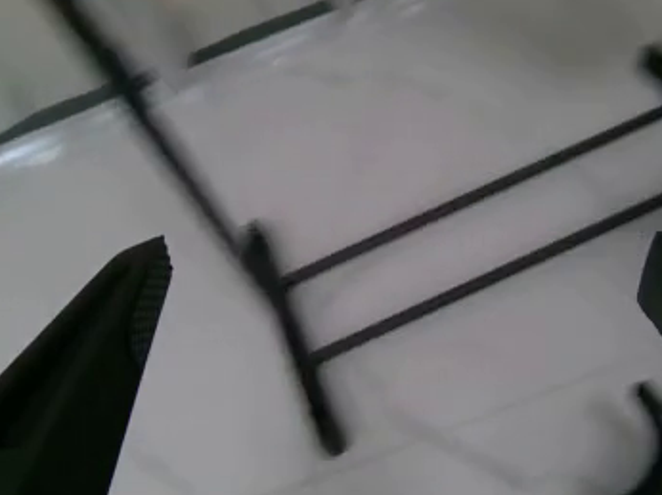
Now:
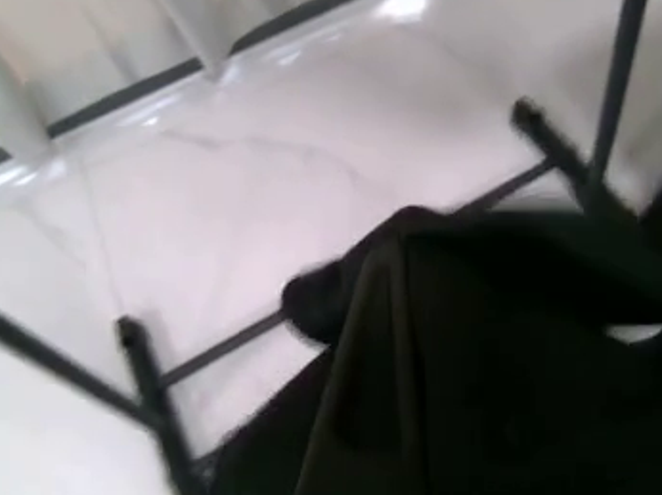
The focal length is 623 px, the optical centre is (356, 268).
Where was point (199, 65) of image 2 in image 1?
[330, 8]
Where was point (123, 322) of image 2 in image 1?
[252, 226]
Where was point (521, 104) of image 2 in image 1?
[650, 48]
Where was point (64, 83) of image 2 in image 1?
[206, 16]
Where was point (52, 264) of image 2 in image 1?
hidden
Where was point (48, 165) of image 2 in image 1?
[187, 90]
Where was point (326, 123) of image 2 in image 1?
[451, 63]
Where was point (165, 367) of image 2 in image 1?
[288, 268]
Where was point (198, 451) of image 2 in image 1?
[319, 342]
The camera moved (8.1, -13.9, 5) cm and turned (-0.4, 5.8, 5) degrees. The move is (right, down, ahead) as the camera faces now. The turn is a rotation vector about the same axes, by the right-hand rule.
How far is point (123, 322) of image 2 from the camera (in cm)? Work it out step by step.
In image 1: (252, 226)
Lens distortion: small
Without the rotation = (252, 226) rotated by (0.4, -5.8, -5) degrees = (182, 233)
Parallax in y = 233 - 322 = -89 px
Pixels from centre = 233 - 268 = -35 px
Depth = (focal length * move down - pixels from centre * move ahead) / parallax = (623 * (-13.9) - (-35) * 5) / (-89) = (-8659.7 - (-175)) / (-89) = -8484.7 / (-89) = 95.3 cm
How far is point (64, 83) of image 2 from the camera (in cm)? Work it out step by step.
In image 1: (206, 16)
Lens distortion: small
Without the rotation = (206, 16) rotated by (0.4, -5.8, -5) degrees = (114, 20)
Parallax in y = 20 - 83 = -63 px
Pixels from centre = 20 - 268 = -248 px
Depth = (focal length * move down - pixels from centre * move ahead) / parallax = (623 * (-13.9) - (-248) * 5) / (-63) = (-8659.7 - (-1240)) / (-63) = -7419.7 / (-63) = 117.8 cm
